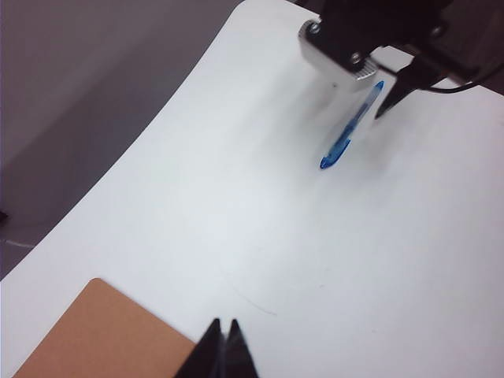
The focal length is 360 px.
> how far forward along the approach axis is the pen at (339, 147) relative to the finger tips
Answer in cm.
32.1
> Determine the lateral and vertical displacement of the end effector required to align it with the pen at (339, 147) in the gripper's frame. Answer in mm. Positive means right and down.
(99, 78)
